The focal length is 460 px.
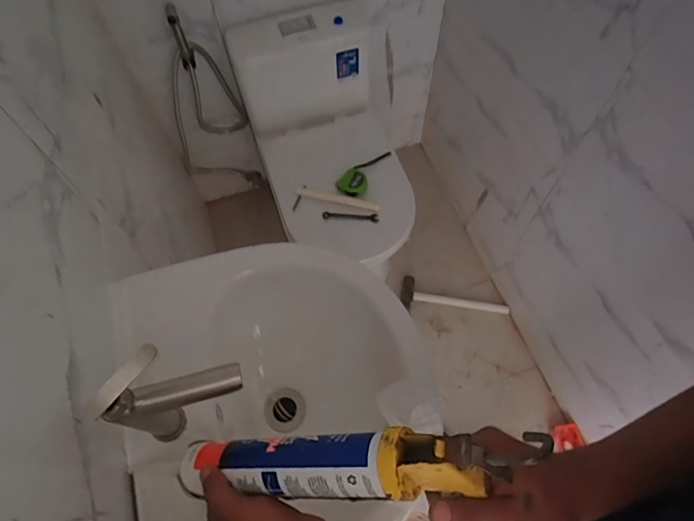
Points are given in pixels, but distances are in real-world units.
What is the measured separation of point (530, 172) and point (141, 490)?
1109mm

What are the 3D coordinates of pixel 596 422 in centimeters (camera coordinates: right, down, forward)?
(64.6, 41.8, 120.3)

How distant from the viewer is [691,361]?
834 mm

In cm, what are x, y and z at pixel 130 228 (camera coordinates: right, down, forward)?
(-37.7, -5.5, 81.0)

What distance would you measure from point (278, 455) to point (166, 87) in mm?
1245

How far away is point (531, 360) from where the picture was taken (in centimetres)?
145.8

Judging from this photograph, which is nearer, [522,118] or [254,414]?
[254,414]

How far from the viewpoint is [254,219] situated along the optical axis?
1.836m

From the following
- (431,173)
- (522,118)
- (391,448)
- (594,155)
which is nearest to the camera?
(391,448)

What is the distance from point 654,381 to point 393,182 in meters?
0.723

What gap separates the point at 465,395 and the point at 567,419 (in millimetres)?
293

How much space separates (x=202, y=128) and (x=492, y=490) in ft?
4.676

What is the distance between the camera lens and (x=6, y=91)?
20.46 inches

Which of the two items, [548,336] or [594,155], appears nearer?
[594,155]

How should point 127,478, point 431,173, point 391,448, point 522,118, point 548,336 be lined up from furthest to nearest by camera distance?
1. point 431,173
2. point 548,336
3. point 522,118
4. point 127,478
5. point 391,448

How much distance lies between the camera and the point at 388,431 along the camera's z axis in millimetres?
362

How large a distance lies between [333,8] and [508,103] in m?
0.529

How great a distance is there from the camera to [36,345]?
1.420 ft

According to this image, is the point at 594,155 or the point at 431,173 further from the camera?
the point at 431,173

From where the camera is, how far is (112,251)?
68.4cm

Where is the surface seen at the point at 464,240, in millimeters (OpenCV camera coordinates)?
(447, -75, 1767)

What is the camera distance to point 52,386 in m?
0.436

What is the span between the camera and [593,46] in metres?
0.837
